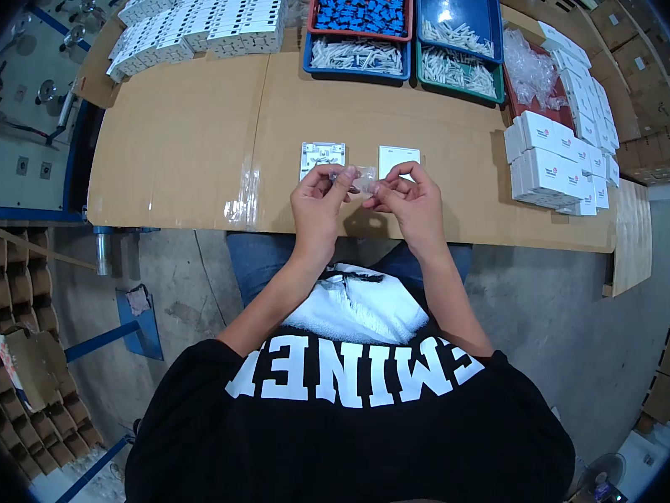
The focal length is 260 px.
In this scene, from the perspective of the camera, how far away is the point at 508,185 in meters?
0.489

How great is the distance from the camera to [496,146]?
0.488 m

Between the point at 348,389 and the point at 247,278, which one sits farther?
the point at 247,278

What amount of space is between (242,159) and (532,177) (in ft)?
2.000

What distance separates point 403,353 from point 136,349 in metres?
1.765

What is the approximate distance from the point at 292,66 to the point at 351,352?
59.5cm

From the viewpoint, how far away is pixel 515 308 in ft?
3.847

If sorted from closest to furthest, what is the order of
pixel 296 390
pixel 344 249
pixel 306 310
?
pixel 296 390
pixel 306 310
pixel 344 249

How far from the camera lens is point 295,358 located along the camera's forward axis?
0.878 ft

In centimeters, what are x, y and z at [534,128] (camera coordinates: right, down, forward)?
(41.2, -24.9, 36.4)

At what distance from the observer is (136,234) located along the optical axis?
1183 mm

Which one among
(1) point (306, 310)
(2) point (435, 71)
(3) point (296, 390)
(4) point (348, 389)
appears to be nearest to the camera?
(3) point (296, 390)

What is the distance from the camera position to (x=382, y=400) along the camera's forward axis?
0.248 meters

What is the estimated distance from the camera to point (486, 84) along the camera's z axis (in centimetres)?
45.5

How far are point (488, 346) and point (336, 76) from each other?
62.4 cm

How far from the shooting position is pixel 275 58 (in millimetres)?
479

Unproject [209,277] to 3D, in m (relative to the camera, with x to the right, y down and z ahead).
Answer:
(-0.656, 0.142, 1.230)

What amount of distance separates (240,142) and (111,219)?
449 millimetres

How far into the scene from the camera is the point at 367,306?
35.7 centimetres

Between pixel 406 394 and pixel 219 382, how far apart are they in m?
0.221

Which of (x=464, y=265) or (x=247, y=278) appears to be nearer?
(x=247, y=278)

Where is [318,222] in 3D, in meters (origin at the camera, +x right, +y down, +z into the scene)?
(-0.021, -0.037, 0.329)

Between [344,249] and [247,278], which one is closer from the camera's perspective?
[247,278]
